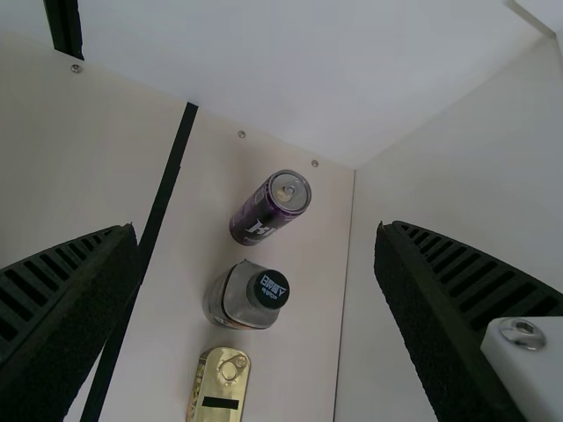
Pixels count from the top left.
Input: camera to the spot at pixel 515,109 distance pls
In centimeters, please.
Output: 36.8 centimeters
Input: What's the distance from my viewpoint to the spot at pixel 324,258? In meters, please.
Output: 0.564 meters
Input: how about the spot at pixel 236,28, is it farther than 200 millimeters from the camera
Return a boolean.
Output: true
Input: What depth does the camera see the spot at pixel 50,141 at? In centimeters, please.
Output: 44.8 centimeters
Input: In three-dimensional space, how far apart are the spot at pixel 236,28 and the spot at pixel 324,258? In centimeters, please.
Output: 35.6 centimeters
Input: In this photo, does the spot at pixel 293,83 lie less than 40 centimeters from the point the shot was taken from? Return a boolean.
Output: false
